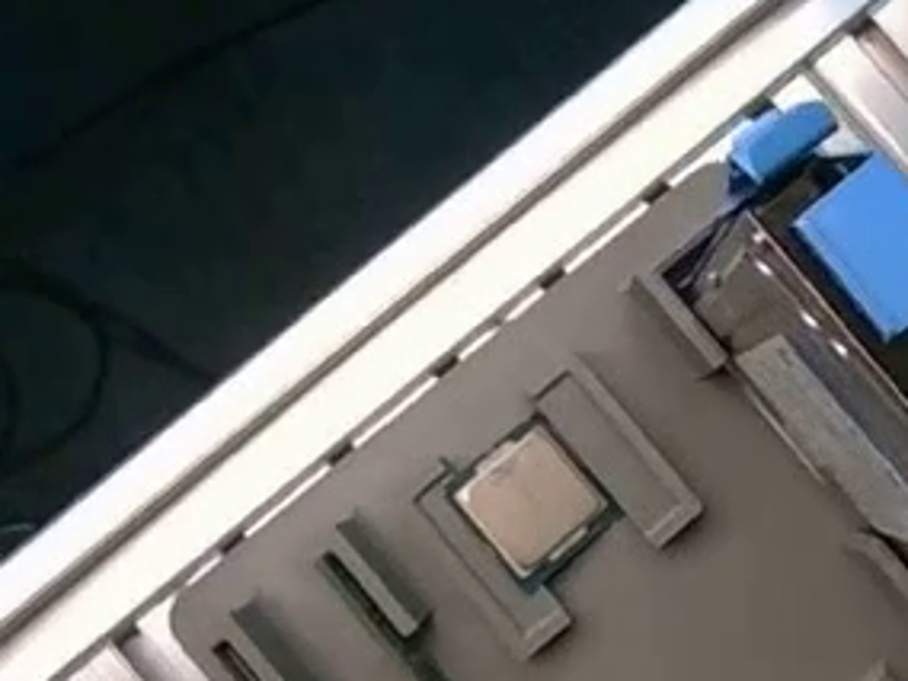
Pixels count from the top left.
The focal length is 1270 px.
(1) Quick check: the processor chip wider than 55 millimetres?
Solution: No
(2) Need depth of the processor chip from the camera. Roughly is fine. Say it as you would aloud.
Solution: Three hundred forty-nine millimetres
